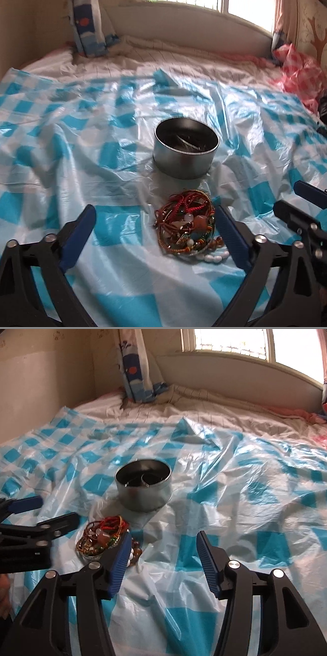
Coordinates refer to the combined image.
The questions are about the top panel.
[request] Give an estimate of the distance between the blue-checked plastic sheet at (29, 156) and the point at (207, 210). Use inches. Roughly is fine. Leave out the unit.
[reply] 12
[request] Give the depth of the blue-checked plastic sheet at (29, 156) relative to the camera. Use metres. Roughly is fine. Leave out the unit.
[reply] 0.20
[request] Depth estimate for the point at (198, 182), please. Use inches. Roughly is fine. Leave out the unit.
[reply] 9
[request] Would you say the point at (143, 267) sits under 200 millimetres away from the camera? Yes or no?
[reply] Yes
